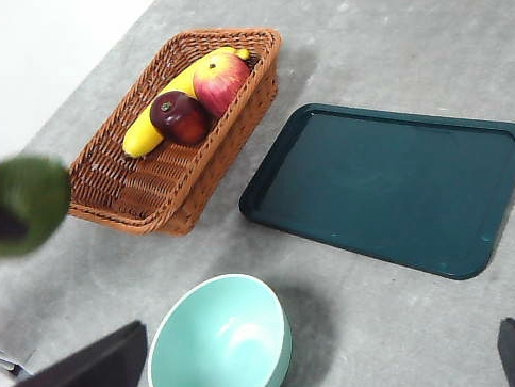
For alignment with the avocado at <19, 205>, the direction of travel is left.
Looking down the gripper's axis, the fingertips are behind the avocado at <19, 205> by 165 millimetres.
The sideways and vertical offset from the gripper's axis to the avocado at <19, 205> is 179 millimetres to the left and 23 millimetres down.
